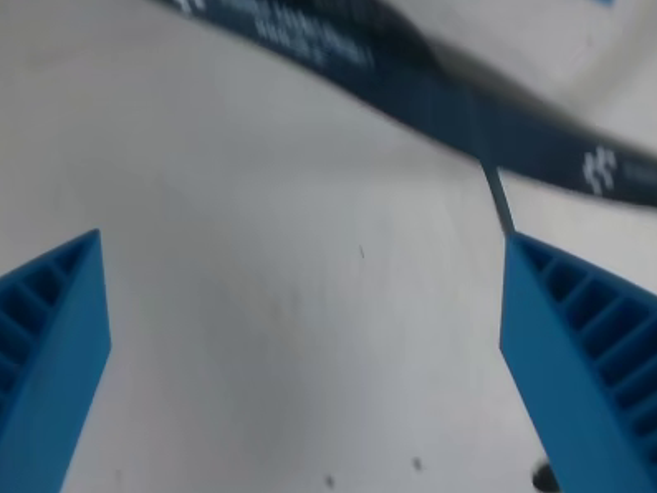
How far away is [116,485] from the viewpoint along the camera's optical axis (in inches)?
15.67

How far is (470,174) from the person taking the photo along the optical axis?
0.349 metres

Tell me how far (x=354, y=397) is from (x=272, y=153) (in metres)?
0.104

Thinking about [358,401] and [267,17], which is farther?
[358,401]

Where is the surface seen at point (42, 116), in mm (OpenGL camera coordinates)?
(-96, 44, -336)

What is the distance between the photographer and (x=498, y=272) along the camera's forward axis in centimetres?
36.4

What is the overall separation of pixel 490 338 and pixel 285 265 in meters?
0.082

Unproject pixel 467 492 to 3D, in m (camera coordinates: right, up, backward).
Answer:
(0.056, -0.099, -0.404)

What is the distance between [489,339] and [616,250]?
0.185ft

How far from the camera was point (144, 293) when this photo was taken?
364mm

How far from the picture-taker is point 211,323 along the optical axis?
1.214 feet

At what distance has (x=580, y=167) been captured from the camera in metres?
0.339

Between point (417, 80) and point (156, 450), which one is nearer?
point (417, 80)

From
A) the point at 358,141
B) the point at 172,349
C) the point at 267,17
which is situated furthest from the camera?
the point at 172,349

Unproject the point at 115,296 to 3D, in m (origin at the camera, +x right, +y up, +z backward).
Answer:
(-0.078, -0.018, -0.364)

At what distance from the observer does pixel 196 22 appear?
0.325 meters

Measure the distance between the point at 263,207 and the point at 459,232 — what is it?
70 millimetres

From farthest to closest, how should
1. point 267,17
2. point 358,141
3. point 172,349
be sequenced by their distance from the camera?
point 172,349
point 358,141
point 267,17

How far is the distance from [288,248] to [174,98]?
67mm

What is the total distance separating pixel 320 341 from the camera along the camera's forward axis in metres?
0.374

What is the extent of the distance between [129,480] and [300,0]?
0.660ft

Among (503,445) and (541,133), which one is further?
(503,445)

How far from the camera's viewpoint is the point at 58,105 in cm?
33.5
